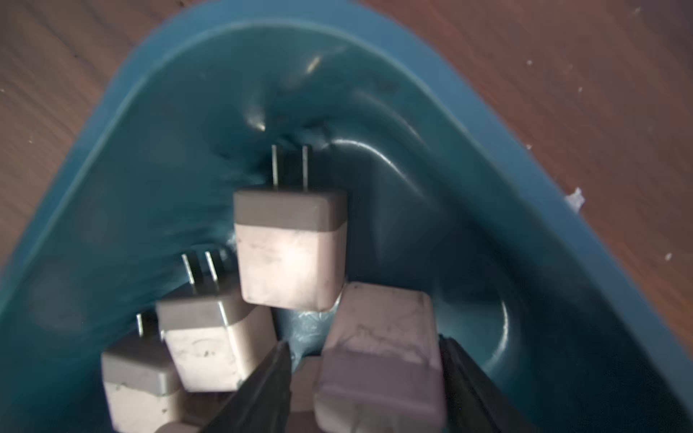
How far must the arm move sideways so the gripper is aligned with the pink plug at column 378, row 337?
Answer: 4 mm right
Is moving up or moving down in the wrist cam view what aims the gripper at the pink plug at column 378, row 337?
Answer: up
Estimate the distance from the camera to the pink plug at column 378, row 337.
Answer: 81 mm
